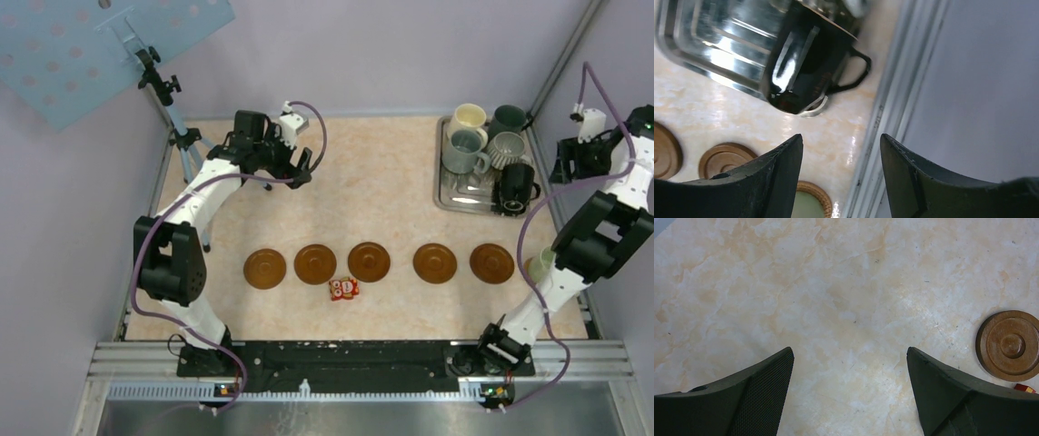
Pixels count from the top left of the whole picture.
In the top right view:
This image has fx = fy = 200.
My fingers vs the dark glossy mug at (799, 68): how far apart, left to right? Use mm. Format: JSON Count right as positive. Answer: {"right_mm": -46}
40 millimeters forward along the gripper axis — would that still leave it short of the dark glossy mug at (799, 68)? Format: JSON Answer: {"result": true}
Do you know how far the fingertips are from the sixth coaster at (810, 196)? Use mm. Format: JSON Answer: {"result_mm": 208}
